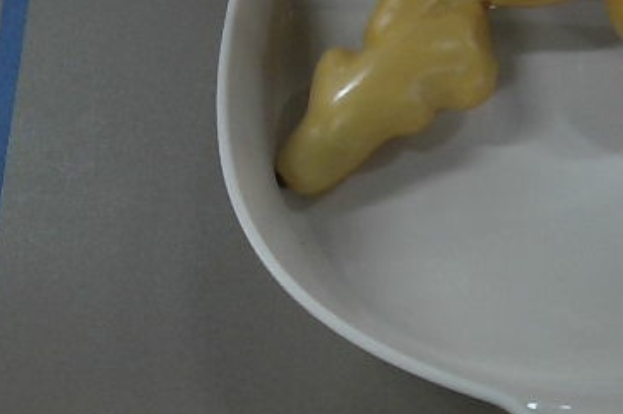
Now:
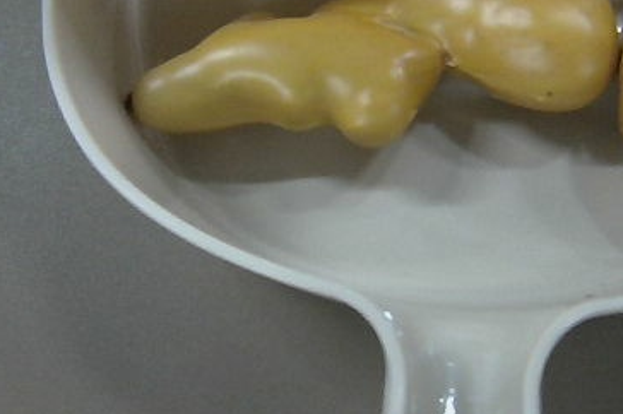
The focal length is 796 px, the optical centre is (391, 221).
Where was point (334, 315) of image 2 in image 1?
out of view
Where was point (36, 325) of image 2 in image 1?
out of view
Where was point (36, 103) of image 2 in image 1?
[186, 223]
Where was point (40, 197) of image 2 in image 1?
[192, 310]
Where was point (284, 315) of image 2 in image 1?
out of view
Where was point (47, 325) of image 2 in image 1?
out of view
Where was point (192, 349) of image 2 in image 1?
out of view
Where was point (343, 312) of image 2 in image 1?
out of view
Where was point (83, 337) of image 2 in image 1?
out of view
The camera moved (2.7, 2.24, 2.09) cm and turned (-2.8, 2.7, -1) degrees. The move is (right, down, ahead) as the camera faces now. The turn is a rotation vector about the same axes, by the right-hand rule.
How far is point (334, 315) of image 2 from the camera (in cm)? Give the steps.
Match in image 1: out of view, so can't triangulate
Depth ≈ 22.8 cm
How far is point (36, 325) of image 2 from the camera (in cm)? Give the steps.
Match in image 1: out of view, so can't triangulate
Depth ≈ 22.8 cm
